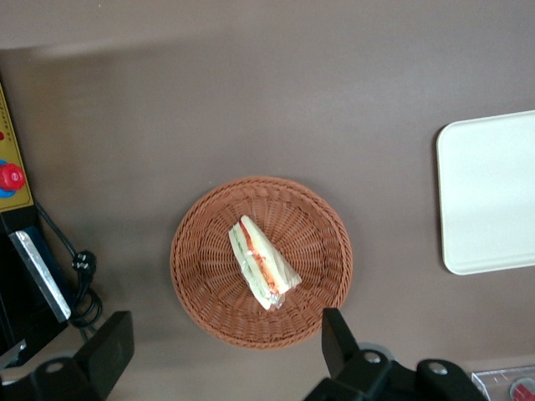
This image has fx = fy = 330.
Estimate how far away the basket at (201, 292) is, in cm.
55.1
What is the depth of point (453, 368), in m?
0.096
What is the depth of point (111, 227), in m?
0.571
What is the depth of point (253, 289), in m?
0.470
